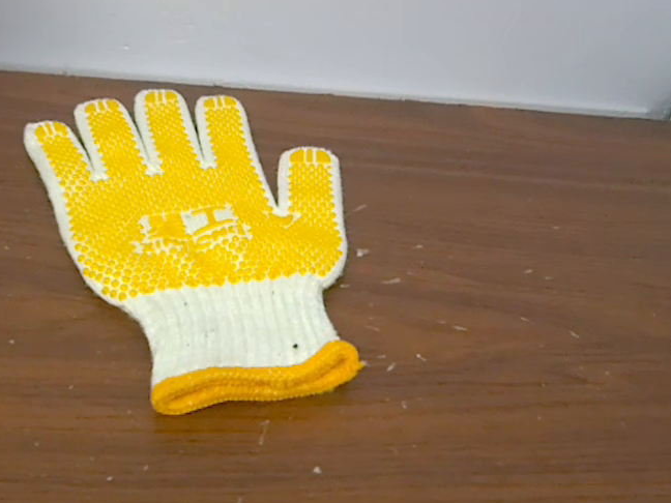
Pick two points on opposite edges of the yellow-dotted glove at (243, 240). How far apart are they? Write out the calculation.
True size ≈ 12.1 cm
Edge pixels: (77, 264), (342, 226)
Size in pixels = √((342 − 77)² + (264 − 226)²) = 268 px
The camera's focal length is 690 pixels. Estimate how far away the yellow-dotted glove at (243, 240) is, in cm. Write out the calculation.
Depth = focal length × true size / size in pixels = 690 × 12.1 / 268 = 31.2 cm
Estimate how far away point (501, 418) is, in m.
0.255
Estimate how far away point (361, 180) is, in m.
0.370
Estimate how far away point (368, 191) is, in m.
0.361
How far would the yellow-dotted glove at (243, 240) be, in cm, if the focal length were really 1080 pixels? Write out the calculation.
Depth = focal length × true size / size in pixels = 1080 × 12.1 / 268 = 48.8 cm
